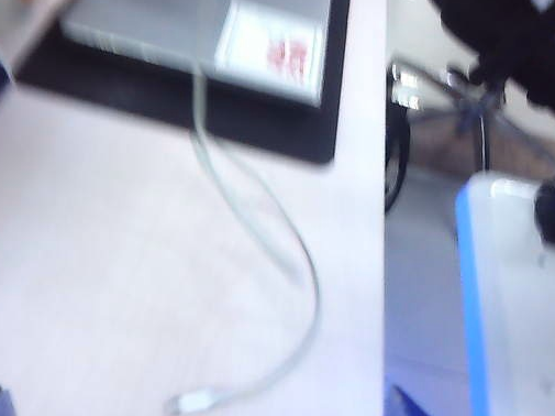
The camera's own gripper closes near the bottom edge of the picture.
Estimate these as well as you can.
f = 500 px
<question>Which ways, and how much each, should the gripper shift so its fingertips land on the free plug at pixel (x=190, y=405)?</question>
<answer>21mm left, 167mm down and 131mm forward in the hand's frame.</answer>
